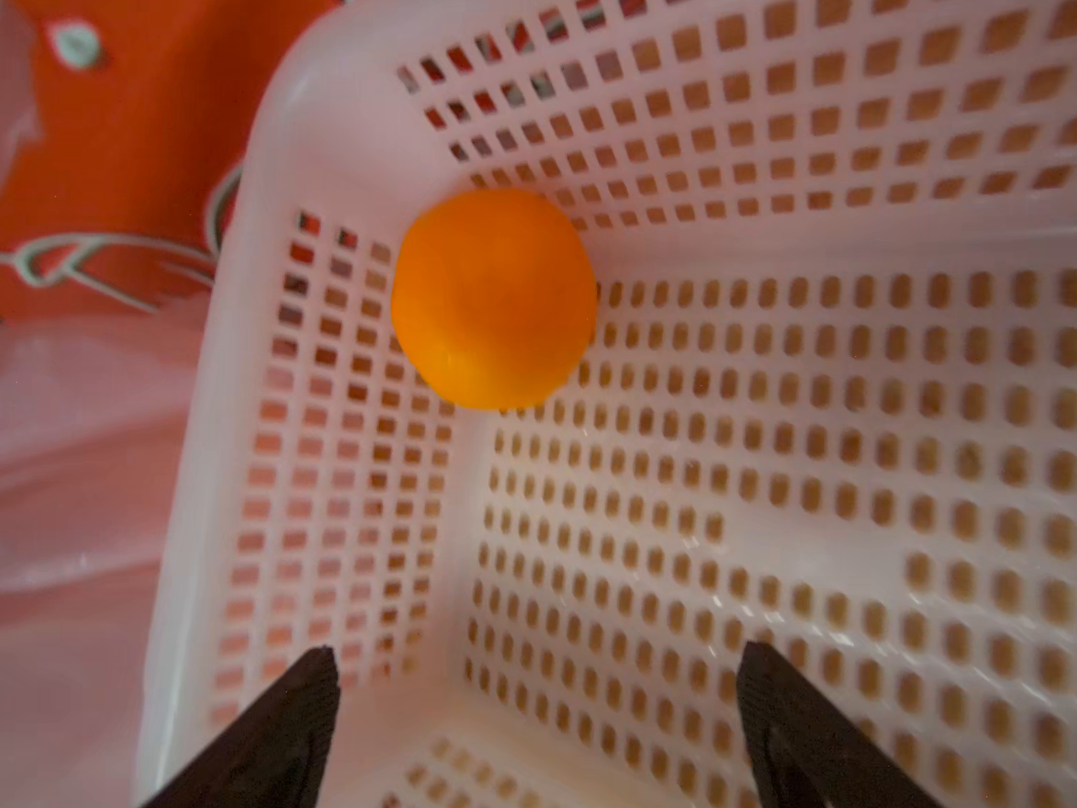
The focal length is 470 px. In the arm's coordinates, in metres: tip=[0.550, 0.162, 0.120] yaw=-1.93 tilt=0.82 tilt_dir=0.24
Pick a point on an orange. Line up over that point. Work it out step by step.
Orange: pixel (492, 291)
Going straight down, the gripper lands at: (670, 597)
Gap right in the picture ≈ -0.031 m
Gap up in the picture ≈ 0.090 m
Picture right, in the arm's axes = (cos(yaw), sin(yaw)) = (cos(-1.93), sin(-1.93)) = (-0.352, -0.936)
Picture up, in the arm's axes = (-sin(yaw), cos(yaw)) = (0.936, -0.352)
Move = gap right * picture right + gap up * picture up = -0.031 * (-0.352, -0.936) + 0.090 * (0.936, -0.352) = (0.095, -0.003) m
New position = tip + move = (0.550, 0.162) + (0.095, -0.003) = (0.645, 0.159) m
Length of the move = sqrt(0.095^2 + (-0.003)^2) = 0.095 m
Lined up already (within 0.02 m)? 0.095 >= 0.02, so no
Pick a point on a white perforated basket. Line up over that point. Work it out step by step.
White perforated basket: pixel (876, 449)
Going straight down, the gripper lands at: (670, 597)
Gap right in the picture ≈ 0.066 m
Gap up in the picture ≈ 0.047 m
Picture right, in the arm's axes = (cos(yaw), sin(yaw)) = (cos(-1.93), sin(-1.93)) = (-0.352, -0.936)
Picture up, in the arm's axes = (-sin(yaw), cos(yaw)) = (0.936, -0.352)
Move = gap right * picture right + gap up * picture up = 0.066 * (-0.352, -0.936) + 0.047 * (0.936, -0.352) = (0.021, -0.078) m
New position = tip + move = (0.550, 0.162) + (0.021, -0.078) = (0.571, 0.084) m
Length of the move = sqrt(0.021^2 + (-0.078)^2) = 0.081 m
Lined up already (within 0.02 m)? 0.081 >= 0.02, so no
